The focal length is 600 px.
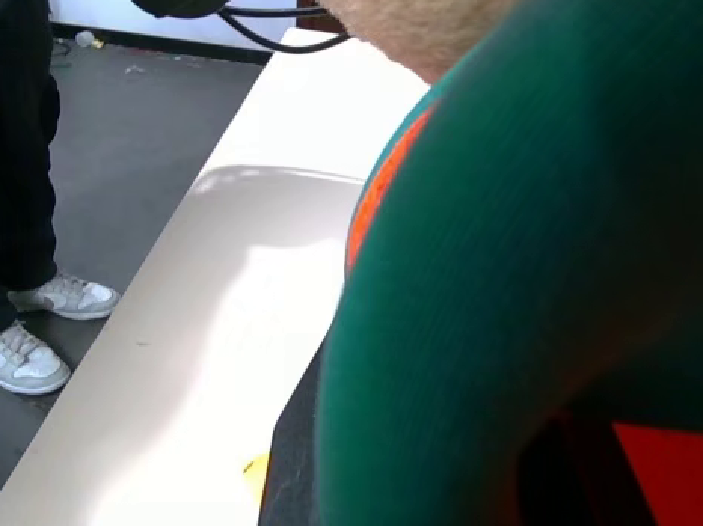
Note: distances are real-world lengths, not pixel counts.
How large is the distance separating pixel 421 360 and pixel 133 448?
0.753 ft

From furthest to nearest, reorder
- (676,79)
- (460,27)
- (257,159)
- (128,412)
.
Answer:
(257,159) → (128,412) → (460,27) → (676,79)

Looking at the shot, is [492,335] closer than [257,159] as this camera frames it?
Yes

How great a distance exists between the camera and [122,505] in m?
0.231

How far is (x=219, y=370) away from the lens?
0.937 feet

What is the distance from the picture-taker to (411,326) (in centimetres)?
5.2

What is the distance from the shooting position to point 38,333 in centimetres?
127.1

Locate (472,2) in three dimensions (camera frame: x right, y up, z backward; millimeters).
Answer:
(16, 34, -76)

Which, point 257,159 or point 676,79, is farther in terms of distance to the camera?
point 257,159

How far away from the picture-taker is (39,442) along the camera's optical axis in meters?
0.246

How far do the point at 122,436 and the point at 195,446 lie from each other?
30mm

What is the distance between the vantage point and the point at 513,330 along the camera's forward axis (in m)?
0.053

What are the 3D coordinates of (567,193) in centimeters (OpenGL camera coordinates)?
(1.8, 0.6, -4.9)

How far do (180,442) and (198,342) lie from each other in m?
0.056

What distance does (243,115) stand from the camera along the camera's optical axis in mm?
483

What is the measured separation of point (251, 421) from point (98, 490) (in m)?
0.064

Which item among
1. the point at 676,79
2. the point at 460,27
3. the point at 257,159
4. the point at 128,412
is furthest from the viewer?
the point at 257,159

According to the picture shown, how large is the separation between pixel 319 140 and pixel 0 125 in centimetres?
77.6

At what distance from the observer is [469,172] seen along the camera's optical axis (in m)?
0.050

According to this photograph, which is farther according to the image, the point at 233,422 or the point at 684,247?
the point at 233,422

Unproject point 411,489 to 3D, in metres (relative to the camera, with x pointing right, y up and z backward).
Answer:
(0.005, -0.020, -0.054)

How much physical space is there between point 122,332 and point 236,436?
0.083 meters

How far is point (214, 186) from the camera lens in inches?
15.54
